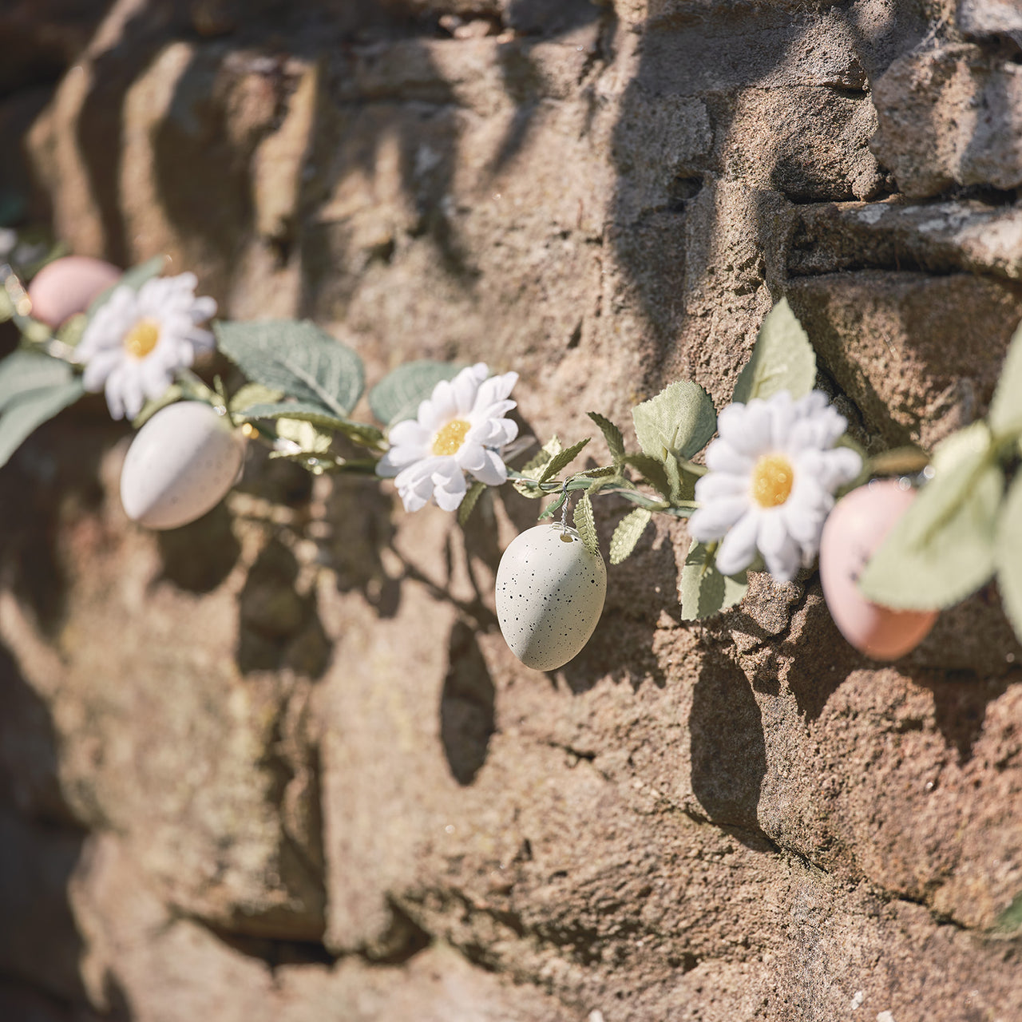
### In the real world, how wide is the pink egg at (850, 561), in centimeters? Return JSON.
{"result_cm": 2.6}

### How wide should I open the fingers to get around the green leaf at (944, 530), in centimeters? Return JSON.
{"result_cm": 2.0}

### How far apart, point to point, are the white daisy flower at (773, 482) and the green leaf at (944, 530), in centimeters? Return JSON.
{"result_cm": 3.9}

### Length of the white daisy flower at (773, 482) (longest side), in centimeters? Return JSON.
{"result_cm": 4.5}

### How long is the pink egg at (850, 561) from one end to the other, in centimeters? Return JSON.
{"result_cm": 3.8}

